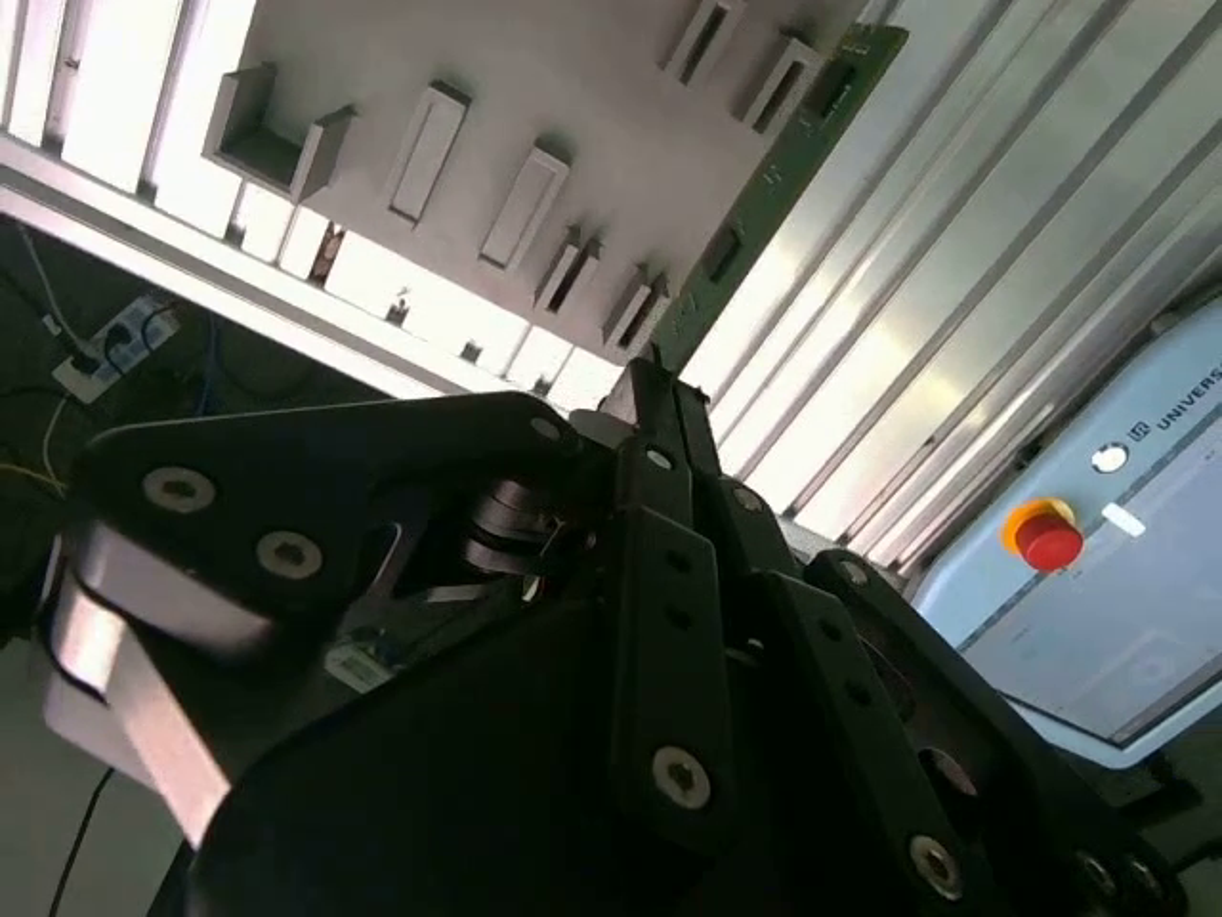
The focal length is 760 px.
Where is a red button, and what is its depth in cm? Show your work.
Position in the image: (1051, 543)
Opposite edges: (1026, 520), (1069, 563)
Size in the image = sqrt((1069 - 1026)**2 + (563 - 520)**2) = 61 px
Physical size ~ 3.0 cm
Depth = focal length * physical size / size in the image = 760 * 3.0 / 61 = 37.4 cm
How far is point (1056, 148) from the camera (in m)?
0.330
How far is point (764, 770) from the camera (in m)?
0.081
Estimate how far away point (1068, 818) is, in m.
0.088
